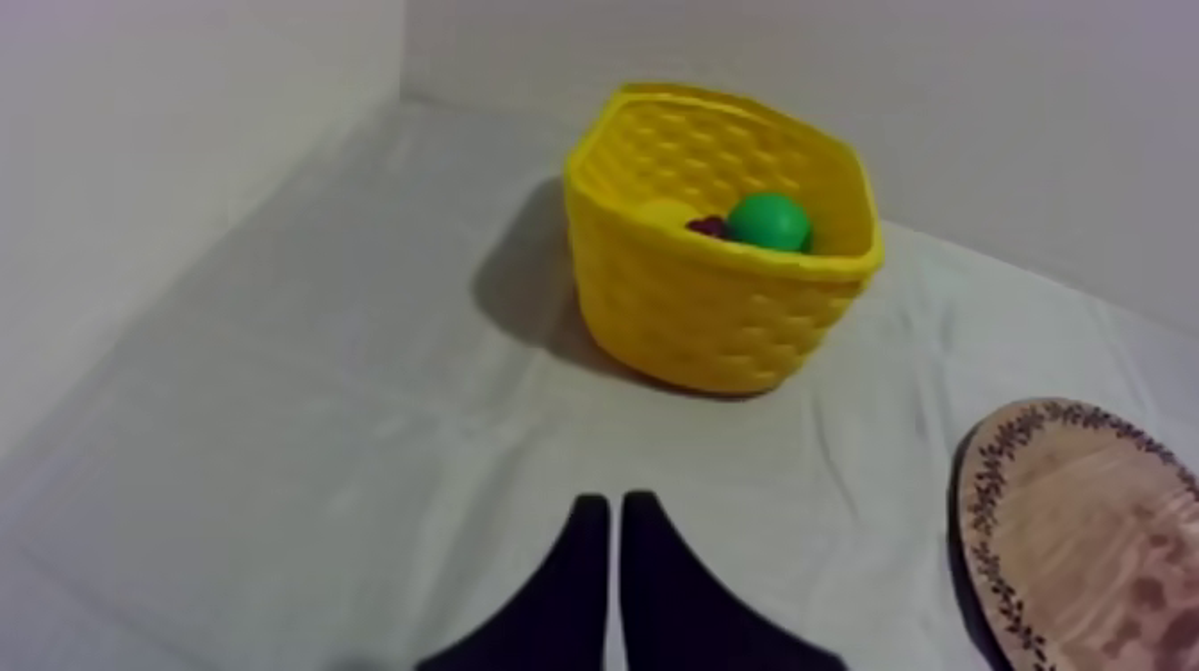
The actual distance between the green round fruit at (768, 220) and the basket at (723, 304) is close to 13.2 cm.
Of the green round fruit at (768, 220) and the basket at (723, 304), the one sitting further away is the green round fruit.
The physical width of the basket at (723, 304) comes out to 17.2 cm.
